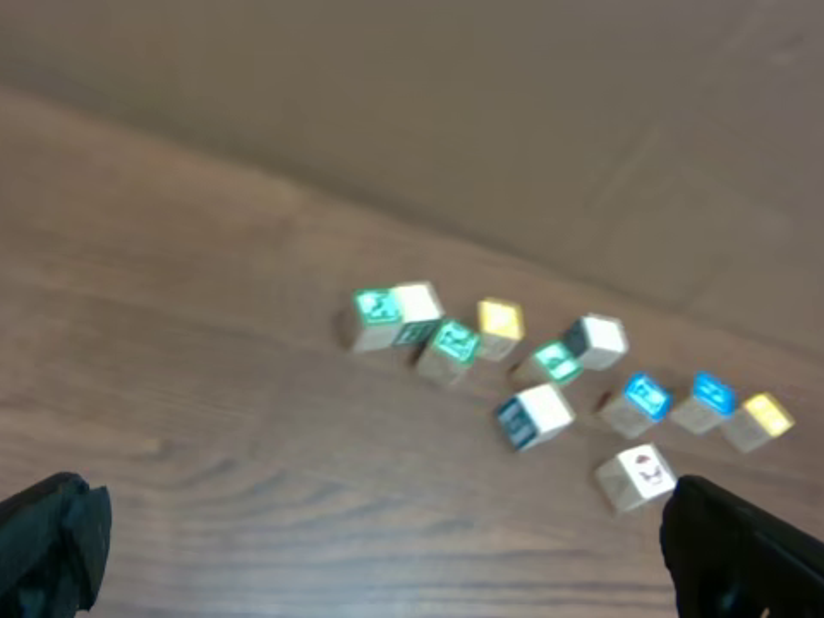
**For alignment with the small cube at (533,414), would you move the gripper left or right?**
Right

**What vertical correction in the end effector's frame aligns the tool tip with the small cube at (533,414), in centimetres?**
Down 14.8 cm

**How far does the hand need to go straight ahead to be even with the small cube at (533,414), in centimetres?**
Approximately 22.7 cm

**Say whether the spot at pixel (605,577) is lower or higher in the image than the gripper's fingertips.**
Lower

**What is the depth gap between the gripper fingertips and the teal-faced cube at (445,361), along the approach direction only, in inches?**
Approximately 10.0 in

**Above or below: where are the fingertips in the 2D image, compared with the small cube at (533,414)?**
Below

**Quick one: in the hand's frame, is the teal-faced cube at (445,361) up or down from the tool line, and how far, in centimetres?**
Down 12.5 cm

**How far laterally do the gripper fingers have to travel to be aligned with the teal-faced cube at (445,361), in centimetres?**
Right 5.4 cm

